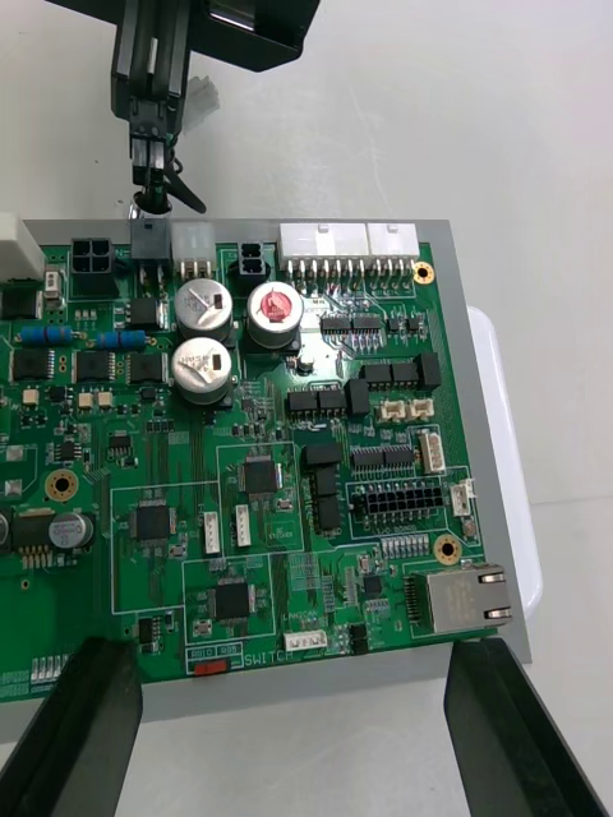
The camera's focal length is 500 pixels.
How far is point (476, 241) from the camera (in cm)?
38.7
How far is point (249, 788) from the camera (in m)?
0.273
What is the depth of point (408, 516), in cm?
16.2
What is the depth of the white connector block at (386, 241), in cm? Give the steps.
True size ~ 1.8 cm
Opposite edges: (369, 241), (418, 241)
Size in the image = 418 - 369 = 49 px
Depth = focal length * true size / size in the image = 500 * 1.8 / 49 = 18.4 cm
